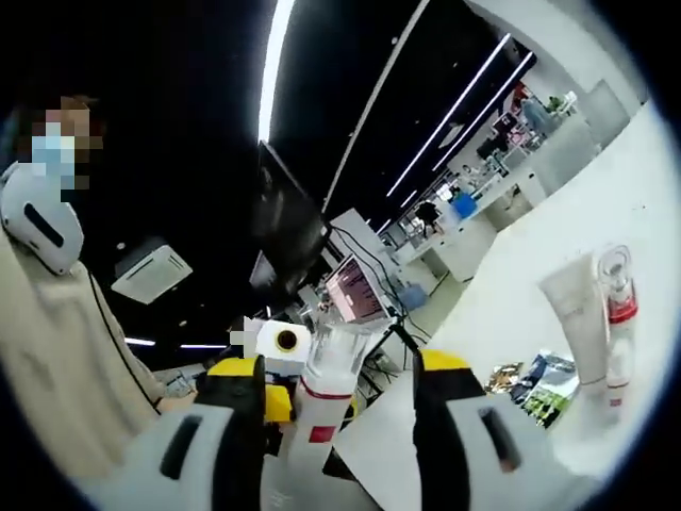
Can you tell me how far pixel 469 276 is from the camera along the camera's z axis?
263.7cm

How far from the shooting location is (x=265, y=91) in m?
1.317

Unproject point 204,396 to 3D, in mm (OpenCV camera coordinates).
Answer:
(-51, 54, 62)

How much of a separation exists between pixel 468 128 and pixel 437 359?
6026mm

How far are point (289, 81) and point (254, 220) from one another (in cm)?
168.3

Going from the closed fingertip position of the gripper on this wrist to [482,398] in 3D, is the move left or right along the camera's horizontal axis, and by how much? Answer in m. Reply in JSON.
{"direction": "right", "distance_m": 0.040}

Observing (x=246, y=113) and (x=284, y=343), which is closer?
(x=284, y=343)

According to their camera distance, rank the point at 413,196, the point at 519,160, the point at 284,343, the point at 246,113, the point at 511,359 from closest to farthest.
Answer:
1. the point at 284,343
2. the point at 511,359
3. the point at 246,113
4. the point at 519,160
5. the point at 413,196

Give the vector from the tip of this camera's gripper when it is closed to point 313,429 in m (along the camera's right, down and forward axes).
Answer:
(-0.026, 0.047, -0.026)

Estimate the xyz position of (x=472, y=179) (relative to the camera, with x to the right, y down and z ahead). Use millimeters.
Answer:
(3197, -1805, 4411)

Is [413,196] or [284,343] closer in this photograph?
[284,343]

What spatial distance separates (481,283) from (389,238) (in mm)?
5108

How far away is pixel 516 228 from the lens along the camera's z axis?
776 millimetres

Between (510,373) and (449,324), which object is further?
(449,324)

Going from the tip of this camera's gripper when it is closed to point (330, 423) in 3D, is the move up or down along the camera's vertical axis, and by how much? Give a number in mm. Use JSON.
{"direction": "down", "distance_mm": 42}

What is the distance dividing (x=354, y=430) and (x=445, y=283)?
3.534 m

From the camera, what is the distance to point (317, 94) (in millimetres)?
1980

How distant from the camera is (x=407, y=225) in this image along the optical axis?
5.429 metres

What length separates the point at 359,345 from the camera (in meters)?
0.116

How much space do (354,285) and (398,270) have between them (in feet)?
10.697

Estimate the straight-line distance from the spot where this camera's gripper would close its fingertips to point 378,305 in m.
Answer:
0.543

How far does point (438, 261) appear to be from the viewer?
367.2 centimetres

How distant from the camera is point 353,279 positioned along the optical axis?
723 mm

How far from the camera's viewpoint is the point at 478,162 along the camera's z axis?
425.9 cm

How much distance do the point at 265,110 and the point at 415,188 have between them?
4.816 m

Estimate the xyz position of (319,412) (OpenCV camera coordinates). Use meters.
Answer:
(-0.010, 0.087, 0.102)

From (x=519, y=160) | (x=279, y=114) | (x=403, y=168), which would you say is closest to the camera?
(x=279, y=114)
